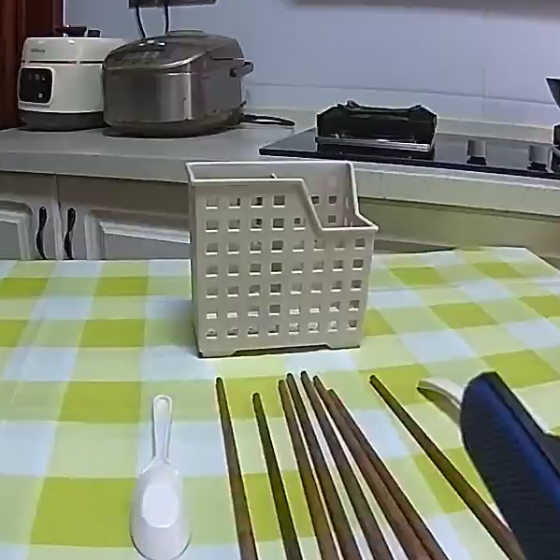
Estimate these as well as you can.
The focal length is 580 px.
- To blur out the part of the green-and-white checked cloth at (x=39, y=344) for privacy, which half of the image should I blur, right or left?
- left
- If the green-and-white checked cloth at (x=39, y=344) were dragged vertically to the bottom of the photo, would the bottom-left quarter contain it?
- yes
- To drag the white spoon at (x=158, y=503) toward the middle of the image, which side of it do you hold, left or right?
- right
